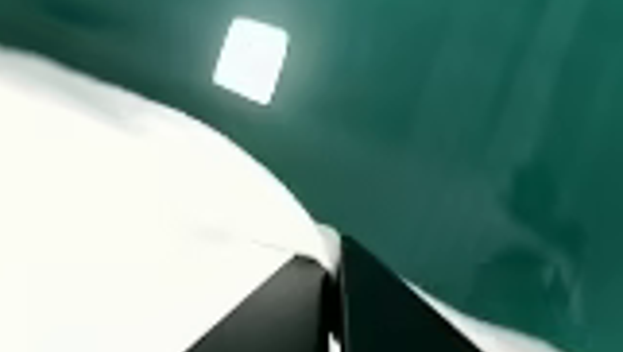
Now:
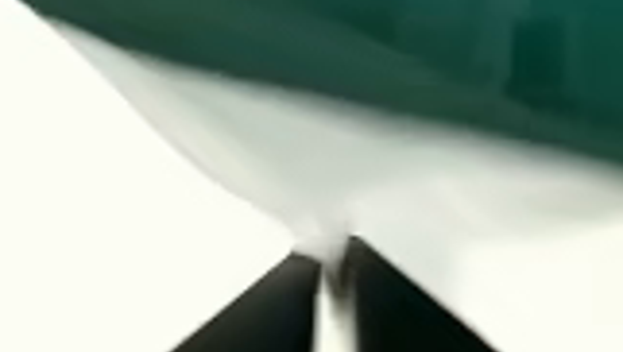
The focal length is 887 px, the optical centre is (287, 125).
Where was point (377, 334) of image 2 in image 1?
on the gripper
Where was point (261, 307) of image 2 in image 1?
on the gripper
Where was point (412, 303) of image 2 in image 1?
on the gripper
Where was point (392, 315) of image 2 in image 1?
on the gripper
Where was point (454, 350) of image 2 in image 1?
on the gripper
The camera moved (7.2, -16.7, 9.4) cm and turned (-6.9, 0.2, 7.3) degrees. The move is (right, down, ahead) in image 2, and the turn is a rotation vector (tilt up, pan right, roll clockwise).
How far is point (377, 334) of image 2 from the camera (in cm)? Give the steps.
In image 1: it moves with the camera, so can't triangulate
Depth by eye ≈ 12.4 cm
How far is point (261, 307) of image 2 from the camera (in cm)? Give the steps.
In image 1: it moves with the camera, so can't triangulate
Depth by eye ≈ 13.3 cm
